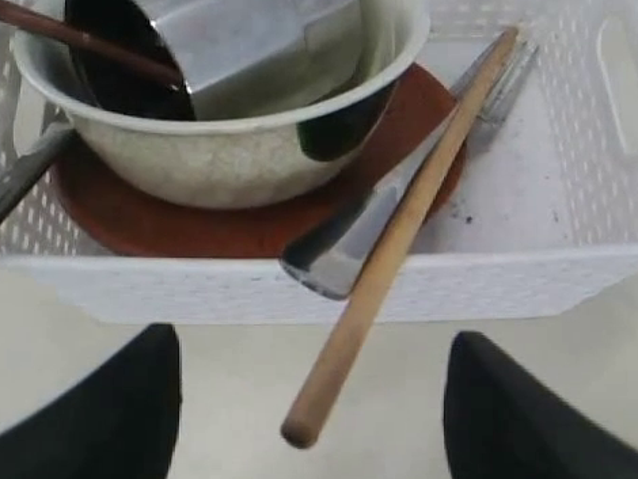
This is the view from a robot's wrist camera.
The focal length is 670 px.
- greater camera distance (the brown plate at 204,228, the beige bowl at 231,154): brown plate
- d(the surface at 101,197, the beige bowl at 231,154) (centimetres): 6.2
- distance camera to the shiny dark cup at 231,4 (centimetres): 18.8
- camera distance the surface at 289,163 minus the surface at 42,417 (centimetres): 10.2
- depth margin the surface at 129,334 over the surface at 12,59 (centimetres): 4.8
- the surface at 12,59 / the shiny dark cup at 231,4 distance (centimetres): 7.4
